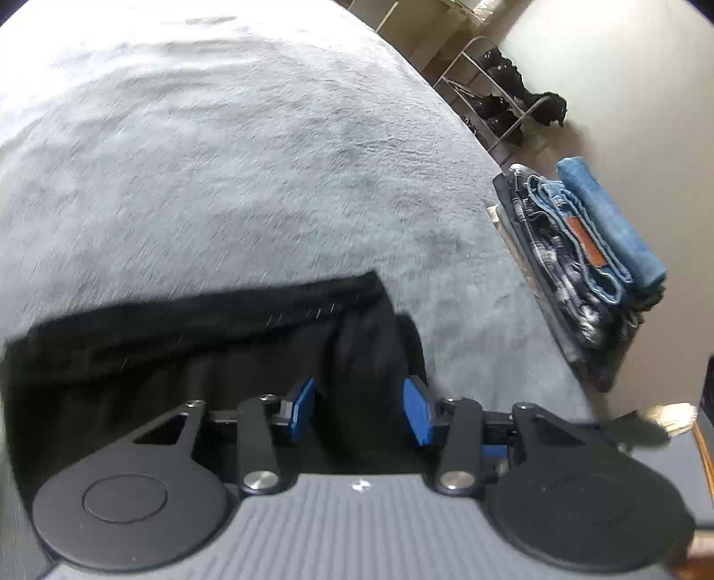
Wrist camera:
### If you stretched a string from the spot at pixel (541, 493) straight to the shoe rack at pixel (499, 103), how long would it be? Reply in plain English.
Straight-line distance, the spot at pixel (541, 493) to the shoe rack at pixel (499, 103): 1.381m.

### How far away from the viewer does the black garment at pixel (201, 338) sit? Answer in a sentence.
The black garment at pixel (201, 338) appears at a camera distance of 0.160m.

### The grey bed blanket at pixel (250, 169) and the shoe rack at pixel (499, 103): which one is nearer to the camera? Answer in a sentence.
Comparing the grey bed blanket at pixel (250, 169) with the shoe rack at pixel (499, 103), the nearer to the camera is the grey bed blanket.

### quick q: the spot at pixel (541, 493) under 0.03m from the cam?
No.

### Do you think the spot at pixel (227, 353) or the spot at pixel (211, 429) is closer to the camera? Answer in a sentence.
Between the spot at pixel (227, 353) and the spot at pixel (211, 429), the lens is nearest to the spot at pixel (211, 429).

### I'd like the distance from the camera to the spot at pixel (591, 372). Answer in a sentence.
The z-distance from the camera to the spot at pixel (591, 372) is 0.300m.

